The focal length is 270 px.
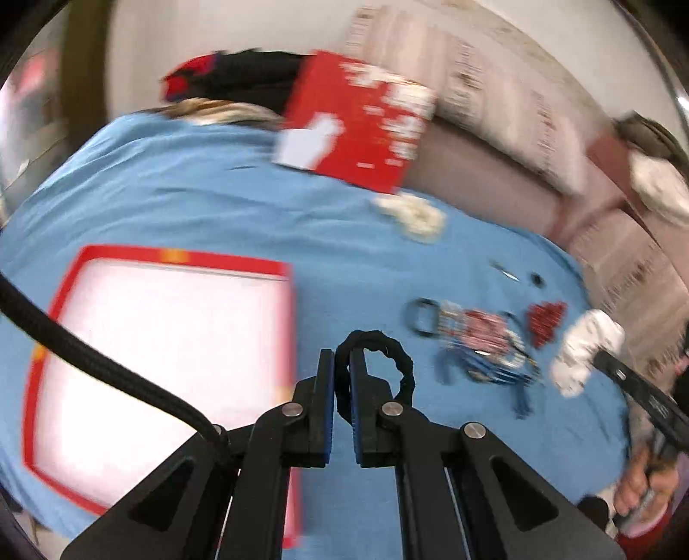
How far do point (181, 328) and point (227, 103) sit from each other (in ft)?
1.647

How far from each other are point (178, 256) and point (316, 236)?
178 mm

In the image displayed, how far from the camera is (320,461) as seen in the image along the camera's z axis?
65mm

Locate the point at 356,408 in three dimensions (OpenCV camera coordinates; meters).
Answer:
(0.004, 0.038, 0.078)

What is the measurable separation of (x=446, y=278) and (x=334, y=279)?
0.182 metres

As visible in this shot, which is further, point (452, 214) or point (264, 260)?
point (452, 214)

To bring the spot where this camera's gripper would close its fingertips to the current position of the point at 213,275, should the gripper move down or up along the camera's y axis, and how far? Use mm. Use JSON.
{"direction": "up", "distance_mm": 48}

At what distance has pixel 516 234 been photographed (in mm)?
604

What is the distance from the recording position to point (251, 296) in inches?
10.16

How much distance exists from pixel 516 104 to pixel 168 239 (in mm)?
721

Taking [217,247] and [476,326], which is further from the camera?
[476,326]

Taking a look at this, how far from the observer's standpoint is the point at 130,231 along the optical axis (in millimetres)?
256

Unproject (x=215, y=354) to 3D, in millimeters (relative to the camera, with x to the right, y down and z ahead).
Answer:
(-114, 60, 212)

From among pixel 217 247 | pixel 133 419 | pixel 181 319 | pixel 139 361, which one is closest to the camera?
pixel 133 419

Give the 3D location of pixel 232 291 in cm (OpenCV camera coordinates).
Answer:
(-11.3, 0.4, 25.4)

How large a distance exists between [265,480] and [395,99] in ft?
1.658

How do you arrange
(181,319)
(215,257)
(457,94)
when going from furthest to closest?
(457,94)
(215,257)
(181,319)

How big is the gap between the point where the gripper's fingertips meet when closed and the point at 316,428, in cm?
6.0

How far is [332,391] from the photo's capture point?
0.091 m

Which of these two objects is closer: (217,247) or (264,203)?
(217,247)

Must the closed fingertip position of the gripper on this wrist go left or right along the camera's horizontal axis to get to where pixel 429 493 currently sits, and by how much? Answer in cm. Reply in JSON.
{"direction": "right", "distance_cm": 2.0}

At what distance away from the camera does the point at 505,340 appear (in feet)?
1.014

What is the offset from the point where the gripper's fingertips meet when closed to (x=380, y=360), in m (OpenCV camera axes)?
(0.039, 0.042, 0.138)

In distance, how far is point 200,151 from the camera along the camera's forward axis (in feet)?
1.265

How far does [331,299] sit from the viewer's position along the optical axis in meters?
0.295

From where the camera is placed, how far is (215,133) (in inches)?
16.09

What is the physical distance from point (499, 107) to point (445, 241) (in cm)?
35.0
